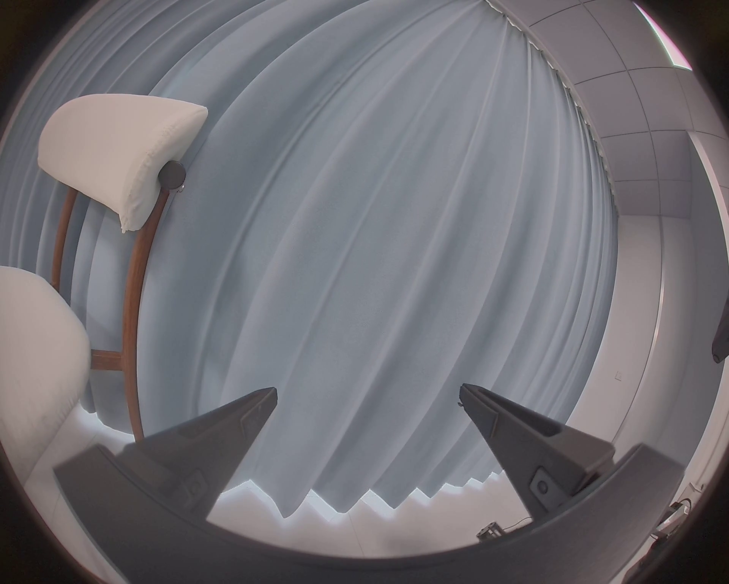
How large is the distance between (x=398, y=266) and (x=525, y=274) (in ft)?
1.360

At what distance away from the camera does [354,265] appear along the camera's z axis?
1.180ft

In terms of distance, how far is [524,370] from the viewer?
53.4 centimetres

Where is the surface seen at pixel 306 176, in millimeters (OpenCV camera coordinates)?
(-88, -175, 264)

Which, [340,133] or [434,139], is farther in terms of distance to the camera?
[434,139]

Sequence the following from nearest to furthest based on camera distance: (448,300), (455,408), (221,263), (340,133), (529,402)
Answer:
(340,133)
(221,263)
(448,300)
(455,408)
(529,402)

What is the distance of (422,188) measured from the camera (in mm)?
331

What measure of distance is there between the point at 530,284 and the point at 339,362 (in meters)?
0.541

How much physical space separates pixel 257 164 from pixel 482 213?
0.471 meters

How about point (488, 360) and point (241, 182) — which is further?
point (488, 360)

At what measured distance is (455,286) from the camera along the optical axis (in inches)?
15.67

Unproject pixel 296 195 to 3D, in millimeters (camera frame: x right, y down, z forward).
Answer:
(-100, -143, 264)

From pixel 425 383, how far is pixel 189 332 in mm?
492

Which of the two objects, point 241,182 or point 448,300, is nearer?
point 241,182

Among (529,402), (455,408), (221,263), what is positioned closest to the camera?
(221,263)

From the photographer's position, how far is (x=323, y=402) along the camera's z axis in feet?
1.132

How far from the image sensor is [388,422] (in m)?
0.405

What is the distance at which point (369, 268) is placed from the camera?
0.348 metres

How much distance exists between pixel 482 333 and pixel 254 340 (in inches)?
20.93

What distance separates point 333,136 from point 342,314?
0.997 feet

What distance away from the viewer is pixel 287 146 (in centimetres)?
31.3

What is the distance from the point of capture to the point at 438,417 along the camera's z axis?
0.486 meters

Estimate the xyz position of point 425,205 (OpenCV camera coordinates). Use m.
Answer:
(0.107, -0.153, 0.324)
